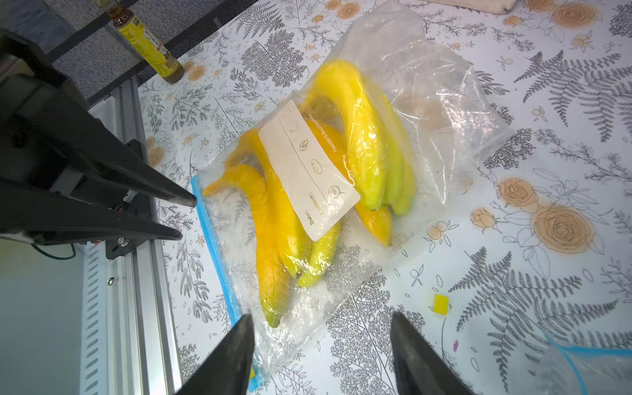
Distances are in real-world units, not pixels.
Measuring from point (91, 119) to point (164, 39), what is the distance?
520 mm

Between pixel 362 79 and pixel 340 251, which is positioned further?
pixel 340 251

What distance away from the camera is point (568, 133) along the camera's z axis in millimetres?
216

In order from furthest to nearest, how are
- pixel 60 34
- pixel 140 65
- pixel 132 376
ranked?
pixel 140 65 → pixel 60 34 → pixel 132 376

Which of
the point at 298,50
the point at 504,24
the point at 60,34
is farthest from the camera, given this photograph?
the point at 60,34

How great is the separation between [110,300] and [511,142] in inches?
20.11

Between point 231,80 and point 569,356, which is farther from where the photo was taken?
point 231,80

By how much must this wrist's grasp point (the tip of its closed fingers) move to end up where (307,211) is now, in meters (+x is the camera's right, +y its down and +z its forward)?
(-0.010, -0.041, 0.088)

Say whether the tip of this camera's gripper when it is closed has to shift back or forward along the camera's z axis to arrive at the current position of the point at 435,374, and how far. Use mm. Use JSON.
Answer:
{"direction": "back", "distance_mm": 32}

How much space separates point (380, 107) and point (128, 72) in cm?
61.7

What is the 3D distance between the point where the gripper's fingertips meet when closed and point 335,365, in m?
0.135

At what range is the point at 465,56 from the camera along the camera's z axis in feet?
0.929

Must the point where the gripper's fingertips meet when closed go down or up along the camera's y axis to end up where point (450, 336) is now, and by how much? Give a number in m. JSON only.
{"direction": "down", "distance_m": 0.055}

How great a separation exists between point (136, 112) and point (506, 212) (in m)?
0.622

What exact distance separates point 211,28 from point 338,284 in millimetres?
609

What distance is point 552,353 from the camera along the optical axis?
16.3cm

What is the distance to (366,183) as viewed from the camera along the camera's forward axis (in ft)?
0.549

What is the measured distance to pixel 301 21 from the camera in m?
0.410

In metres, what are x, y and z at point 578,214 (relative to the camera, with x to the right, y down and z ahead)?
(0.224, 0.012, 0.190)

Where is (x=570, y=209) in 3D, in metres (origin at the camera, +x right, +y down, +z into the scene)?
(0.220, 0.009, 0.193)

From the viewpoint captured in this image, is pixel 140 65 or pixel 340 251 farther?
pixel 140 65

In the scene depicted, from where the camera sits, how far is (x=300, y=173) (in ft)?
0.629

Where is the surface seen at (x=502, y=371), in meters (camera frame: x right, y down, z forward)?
(0.139, 0.122, 0.167)

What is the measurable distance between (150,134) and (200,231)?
24.6 cm

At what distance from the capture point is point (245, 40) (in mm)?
438

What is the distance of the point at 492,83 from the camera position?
0.259 metres

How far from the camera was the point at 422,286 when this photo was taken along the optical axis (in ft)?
0.662
